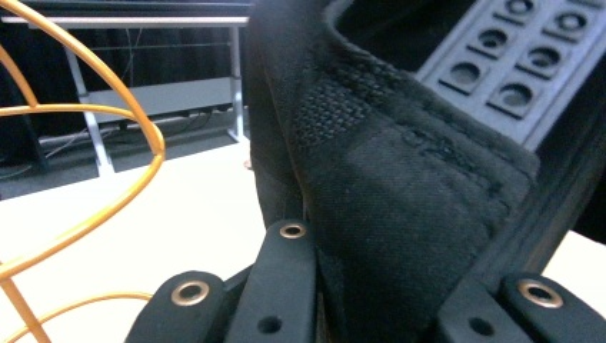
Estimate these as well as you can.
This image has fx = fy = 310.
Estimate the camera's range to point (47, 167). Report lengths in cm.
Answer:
About 155.8 cm
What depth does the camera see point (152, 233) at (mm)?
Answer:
About 357 mm
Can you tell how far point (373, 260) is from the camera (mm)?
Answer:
About 61 mm
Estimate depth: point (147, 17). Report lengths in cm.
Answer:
About 93.3 cm
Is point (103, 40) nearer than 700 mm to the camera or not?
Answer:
No
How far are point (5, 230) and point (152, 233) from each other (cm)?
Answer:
About 16.2 cm
